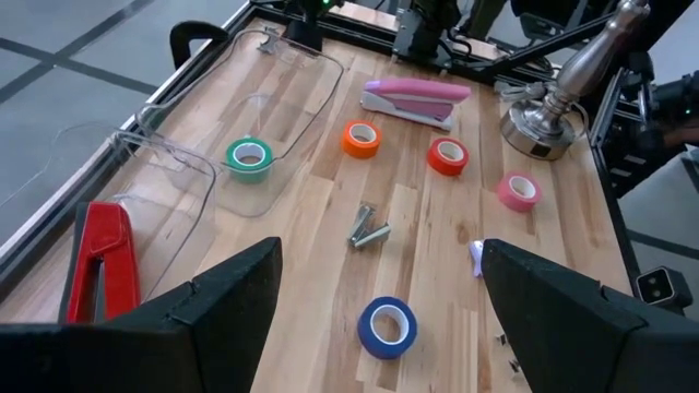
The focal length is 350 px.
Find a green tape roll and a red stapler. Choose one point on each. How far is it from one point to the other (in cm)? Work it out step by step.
Green tape roll: pixel (248, 149), depth ~ 48.7 cm
Red stapler: pixel (101, 293), depth ~ 33.0 cm
Offset in the image plane ~ 18.4 cm
Depth offset = 48.7 - 33.0 = 15.7 cm
Distance = sqrt(offset in the image plane**2 + depth offset**2) = sqrt(18.4**2 + 15.7**2) = 24.2 cm
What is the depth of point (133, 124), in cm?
49.8
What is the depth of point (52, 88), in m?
1.684
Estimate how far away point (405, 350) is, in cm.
38.9
